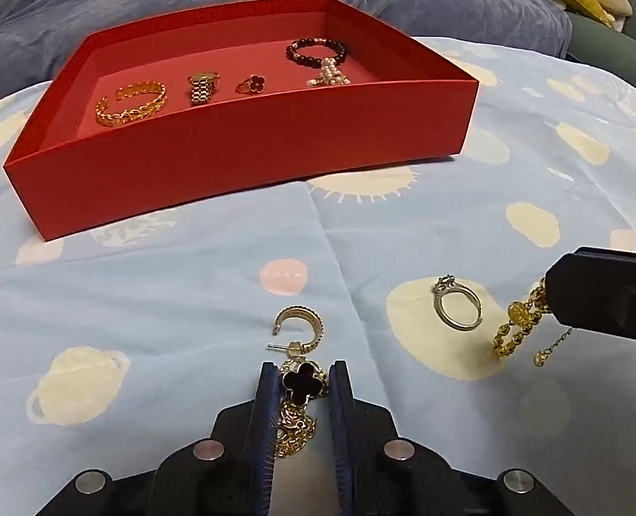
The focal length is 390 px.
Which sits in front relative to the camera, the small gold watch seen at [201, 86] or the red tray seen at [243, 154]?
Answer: When the small gold watch seen at [201, 86] and the red tray seen at [243, 154] are compared by distance to the camera, the closer is the red tray.
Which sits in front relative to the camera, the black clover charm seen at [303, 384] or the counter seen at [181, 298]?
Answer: When the black clover charm seen at [303, 384] and the counter seen at [181, 298] are compared by distance to the camera, the closer is the black clover charm.
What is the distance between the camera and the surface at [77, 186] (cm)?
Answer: The camera is separated from the surface at [77, 186] by 15.0 centimetres.
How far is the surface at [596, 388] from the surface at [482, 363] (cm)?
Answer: The distance of the surface at [596, 388] from the surface at [482, 363] is about 5.6 centimetres.
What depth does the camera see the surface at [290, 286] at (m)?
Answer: Looking through the camera, the surface at [290, 286] is about 0.152 metres away.
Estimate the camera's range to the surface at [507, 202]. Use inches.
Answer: Along the camera's viewing axis, the surface at [507, 202] is 7.8 inches out.
